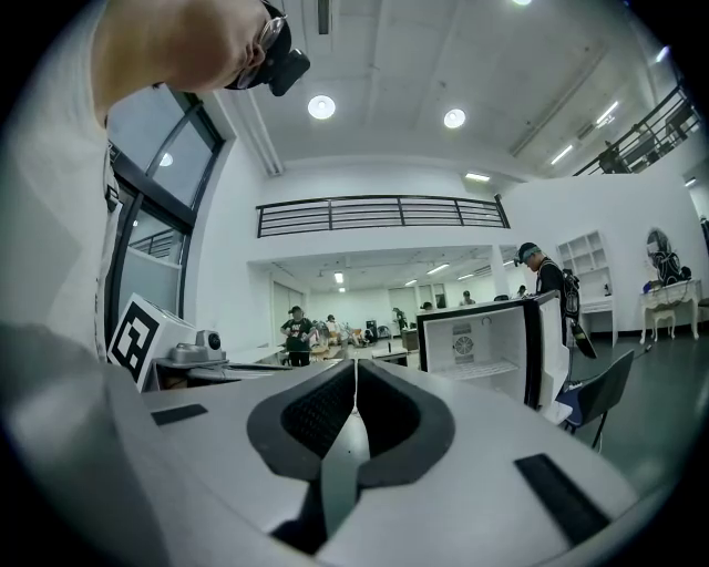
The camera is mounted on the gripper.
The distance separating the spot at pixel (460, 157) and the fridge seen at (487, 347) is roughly 4.83 metres.
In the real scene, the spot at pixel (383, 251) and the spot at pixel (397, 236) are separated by 0.40 metres, point to point.
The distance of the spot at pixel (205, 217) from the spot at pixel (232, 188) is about 0.84 metres.
